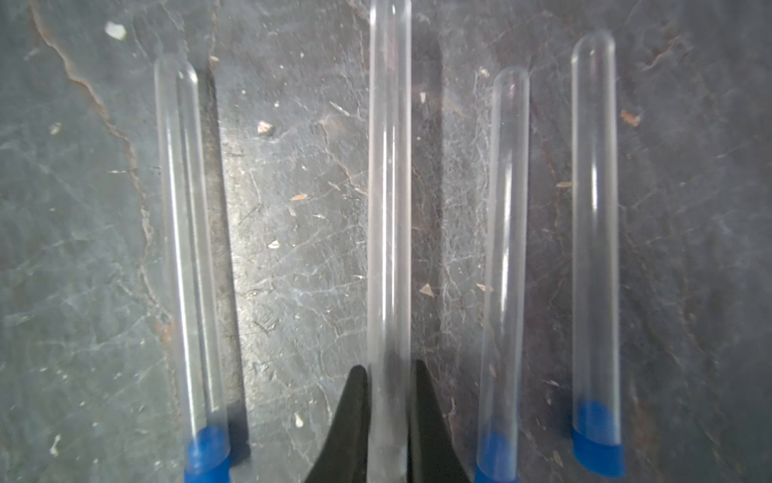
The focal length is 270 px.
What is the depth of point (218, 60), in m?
0.114
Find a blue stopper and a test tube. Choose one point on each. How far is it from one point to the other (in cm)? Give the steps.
Blue stopper: at (599, 455), depth ≈ 10.4 cm
Test tube: at (199, 379), depth ≈ 11.3 cm
Offset in the image plane ≈ 16.2 cm
Depth offset = 11.3 − 10.4 = 0.9 cm
Straight-line distance = √(offset in the image plane² + depth offset²) = √(16.2² + 0.9²) = 16.2 cm
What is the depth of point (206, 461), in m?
0.102
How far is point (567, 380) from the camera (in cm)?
11.7
